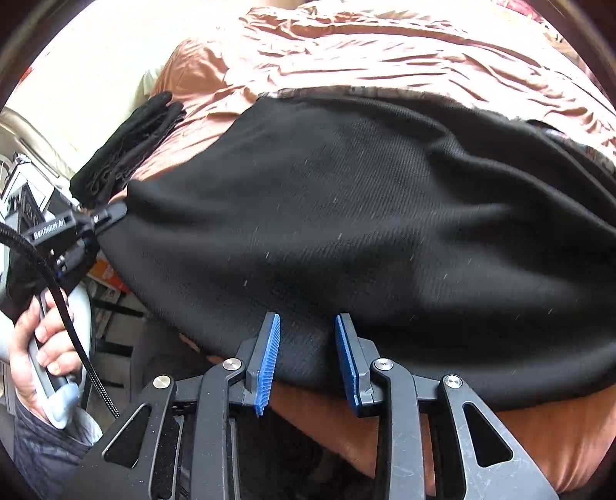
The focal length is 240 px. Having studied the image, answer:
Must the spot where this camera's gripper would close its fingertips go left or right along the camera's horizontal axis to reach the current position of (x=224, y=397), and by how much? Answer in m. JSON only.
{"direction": "left", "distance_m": 0.026}

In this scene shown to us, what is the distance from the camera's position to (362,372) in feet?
0.24

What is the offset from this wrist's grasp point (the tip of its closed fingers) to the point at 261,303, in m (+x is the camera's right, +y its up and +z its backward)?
(-0.028, 0.010, -0.009)

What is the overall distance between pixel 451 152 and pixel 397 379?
170 millimetres

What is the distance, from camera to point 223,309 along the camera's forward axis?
0.14m

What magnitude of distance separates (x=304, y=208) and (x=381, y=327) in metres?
0.09

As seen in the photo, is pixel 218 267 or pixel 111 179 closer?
pixel 218 267

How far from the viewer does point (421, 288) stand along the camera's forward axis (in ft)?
0.38

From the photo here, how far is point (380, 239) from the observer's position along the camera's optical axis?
0.433 ft

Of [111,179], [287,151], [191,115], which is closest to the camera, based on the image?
[287,151]

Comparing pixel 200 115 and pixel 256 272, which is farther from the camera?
pixel 200 115

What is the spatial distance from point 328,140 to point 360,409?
0.669 feet

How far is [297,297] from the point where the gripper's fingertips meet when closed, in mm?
18

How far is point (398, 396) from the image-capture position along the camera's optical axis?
0.199ft

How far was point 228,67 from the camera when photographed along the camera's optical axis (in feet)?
1.55

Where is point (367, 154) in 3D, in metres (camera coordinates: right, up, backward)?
(0.050, 0.087, -0.179)

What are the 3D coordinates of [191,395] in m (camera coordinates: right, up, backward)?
(-0.038, -0.045, -0.062)

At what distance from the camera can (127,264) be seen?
16.8 cm

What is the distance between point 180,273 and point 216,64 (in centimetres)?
66.8

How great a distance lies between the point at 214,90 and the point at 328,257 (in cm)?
62.4

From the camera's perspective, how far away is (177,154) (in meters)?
0.33

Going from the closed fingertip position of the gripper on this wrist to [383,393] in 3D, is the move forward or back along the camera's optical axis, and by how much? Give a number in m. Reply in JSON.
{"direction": "back", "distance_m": 0.063}

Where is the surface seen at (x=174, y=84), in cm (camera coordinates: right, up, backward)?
(-40.9, 54.2, -50.1)

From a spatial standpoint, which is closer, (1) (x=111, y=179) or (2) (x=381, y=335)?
(2) (x=381, y=335)

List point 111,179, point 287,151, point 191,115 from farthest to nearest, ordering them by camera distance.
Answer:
point 191,115 > point 111,179 > point 287,151

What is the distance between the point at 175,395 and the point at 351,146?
20.7cm

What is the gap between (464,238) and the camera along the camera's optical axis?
126 mm
